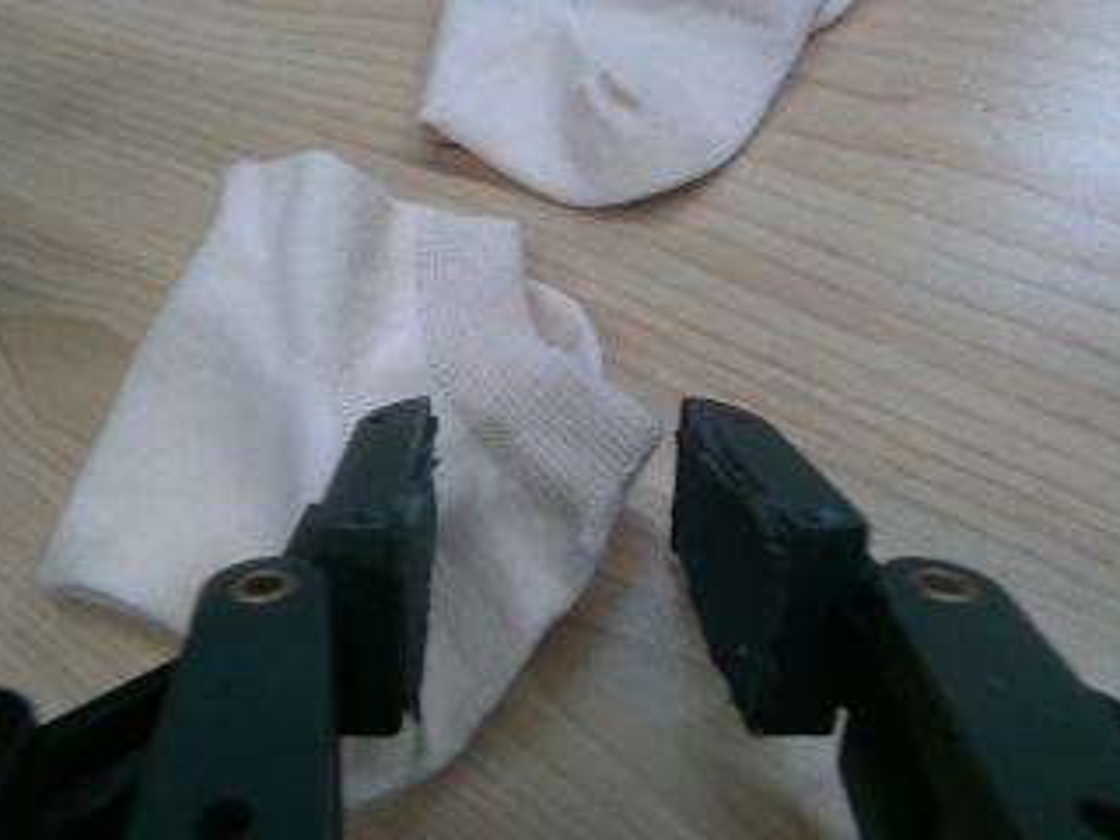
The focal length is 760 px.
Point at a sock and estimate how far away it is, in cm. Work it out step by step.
Pixel: (603, 96)
Endpoints: (425, 103), (768, 103)
Apparent size = 768 - 425 = 343 px
True size: about 6.9 cm
Depth = focal length * true size / apparent size = 760 * 6.9 / 343 = 15.3 cm
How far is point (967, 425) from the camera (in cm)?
11.5
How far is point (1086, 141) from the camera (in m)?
0.138
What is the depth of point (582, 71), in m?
0.154
